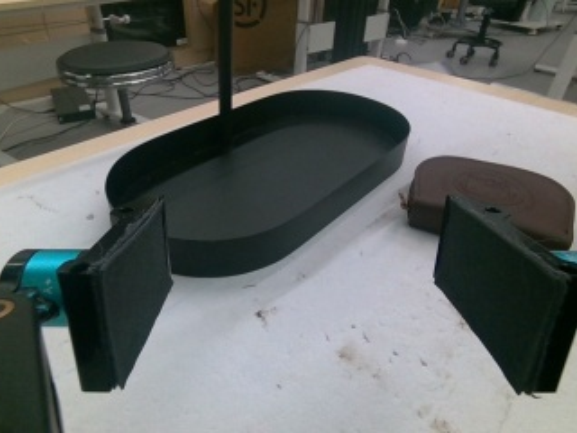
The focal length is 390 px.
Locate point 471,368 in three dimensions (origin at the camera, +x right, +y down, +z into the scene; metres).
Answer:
(0.092, 0.077, 0.202)

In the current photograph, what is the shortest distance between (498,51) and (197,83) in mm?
2341

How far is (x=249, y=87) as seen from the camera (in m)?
2.43

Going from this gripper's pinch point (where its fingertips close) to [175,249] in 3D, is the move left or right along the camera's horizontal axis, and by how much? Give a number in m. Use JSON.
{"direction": "left", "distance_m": 0.071}

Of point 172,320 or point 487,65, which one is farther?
point 487,65

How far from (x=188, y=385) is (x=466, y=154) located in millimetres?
339

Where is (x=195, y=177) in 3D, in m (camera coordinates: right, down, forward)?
(-0.080, -0.033, 0.334)

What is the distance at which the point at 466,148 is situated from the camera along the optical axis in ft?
1.33

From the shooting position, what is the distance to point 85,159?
353mm

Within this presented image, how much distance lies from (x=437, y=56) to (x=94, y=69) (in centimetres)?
283.4

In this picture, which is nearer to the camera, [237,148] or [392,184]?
[392,184]

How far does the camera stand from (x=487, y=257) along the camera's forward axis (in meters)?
0.09

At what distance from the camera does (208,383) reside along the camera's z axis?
18.6 centimetres

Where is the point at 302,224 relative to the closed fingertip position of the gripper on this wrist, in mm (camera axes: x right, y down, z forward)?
(5, -2, 145)

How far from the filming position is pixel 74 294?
0.07 meters

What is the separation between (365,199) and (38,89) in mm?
2361

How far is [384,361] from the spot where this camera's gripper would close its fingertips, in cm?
11.9

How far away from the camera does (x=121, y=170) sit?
29.3 centimetres

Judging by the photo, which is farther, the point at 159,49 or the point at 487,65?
the point at 487,65

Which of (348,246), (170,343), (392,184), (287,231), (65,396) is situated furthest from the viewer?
(392,184)

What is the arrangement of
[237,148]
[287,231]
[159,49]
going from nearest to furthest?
[287,231] → [237,148] → [159,49]

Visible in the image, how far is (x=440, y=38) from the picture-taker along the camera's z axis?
3524 millimetres

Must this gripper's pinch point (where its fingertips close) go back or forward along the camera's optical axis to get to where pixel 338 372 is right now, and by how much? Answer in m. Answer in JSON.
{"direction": "forward", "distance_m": 0.082}

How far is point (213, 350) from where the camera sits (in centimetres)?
20.0

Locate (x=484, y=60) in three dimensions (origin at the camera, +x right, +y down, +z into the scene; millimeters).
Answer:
(1504, -1203, 3078)

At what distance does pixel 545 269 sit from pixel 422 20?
160.24 inches

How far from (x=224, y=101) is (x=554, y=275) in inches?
12.56
